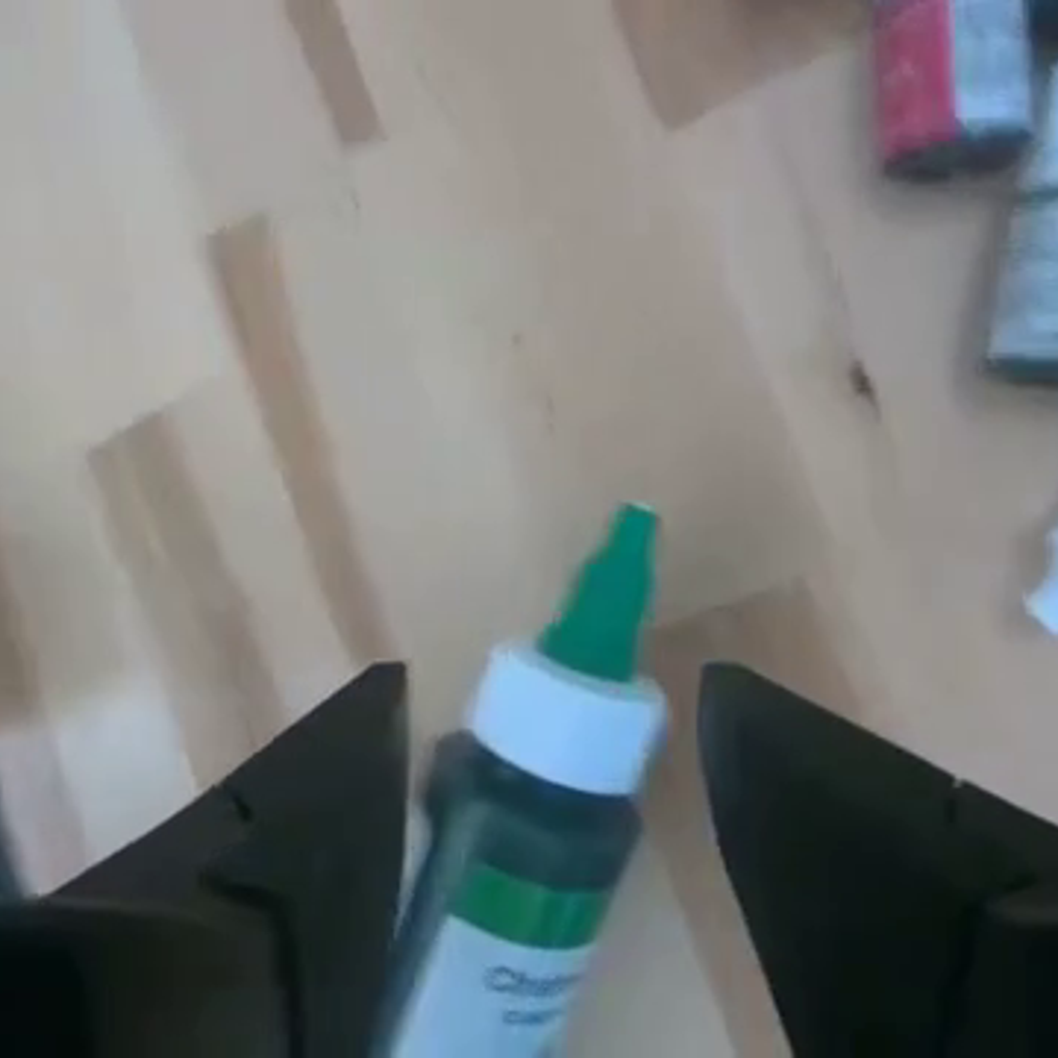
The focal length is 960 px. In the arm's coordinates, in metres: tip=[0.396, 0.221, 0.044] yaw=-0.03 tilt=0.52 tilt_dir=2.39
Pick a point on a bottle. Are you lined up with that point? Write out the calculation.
Bottle: at (533, 809)
Spot straight below the gripper: (620, 659)
Gap right in the image: about -0.009 m
Gap up in the image: about -0.020 m
Image right, in the arm's axes = (cos(yaw), sin(yaw)) = (cos(-0.03), sin(-0.03)) = (1.000, -0.030)
Image up, in the arm's axes = (-sin(yaw), cos(yaw)) = (0.030, 1.000)
Move = gap right * image right + gap up * image up = -0.009 * (1.000, -0.030) + (-0.020) * (0.030, 1.000) = (-0.010, -0.020) m
New position = tip + move = (0.396, 0.221) + (-0.010, -0.020) = (0.386, 0.201) m
Distance to move = sqrt((-0.010)^2 + (-0.020)^2) = 0.022 m
Lined up (within 0.02 m)? 0.022 >= 0.02, so no
